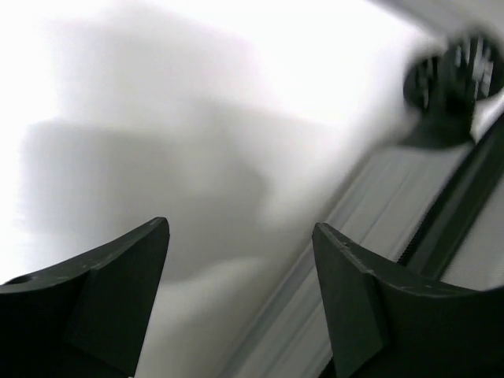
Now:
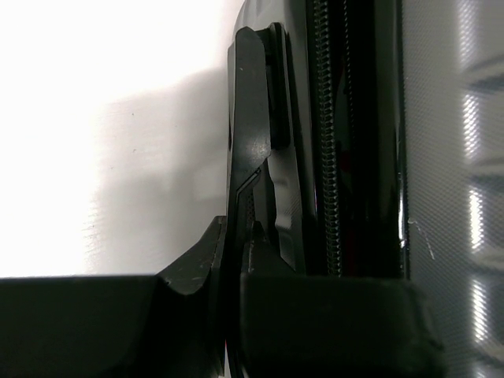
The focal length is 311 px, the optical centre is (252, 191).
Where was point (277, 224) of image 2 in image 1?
moved
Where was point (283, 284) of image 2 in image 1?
on the gripper
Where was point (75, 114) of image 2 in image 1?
out of view
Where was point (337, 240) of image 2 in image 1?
moved
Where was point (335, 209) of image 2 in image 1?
moved
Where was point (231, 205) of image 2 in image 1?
moved
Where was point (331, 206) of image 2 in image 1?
moved
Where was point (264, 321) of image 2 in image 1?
on the gripper
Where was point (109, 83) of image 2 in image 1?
out of view
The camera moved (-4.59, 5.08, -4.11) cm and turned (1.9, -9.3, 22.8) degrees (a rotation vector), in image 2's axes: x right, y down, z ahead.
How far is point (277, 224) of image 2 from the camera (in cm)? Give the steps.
In image 1: it moved, so can't triangulate
Depth: about 12.3 cm
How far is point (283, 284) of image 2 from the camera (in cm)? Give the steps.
In image 1: it moves with the camera, so can't triangulate
Depth: about 3.3 cm
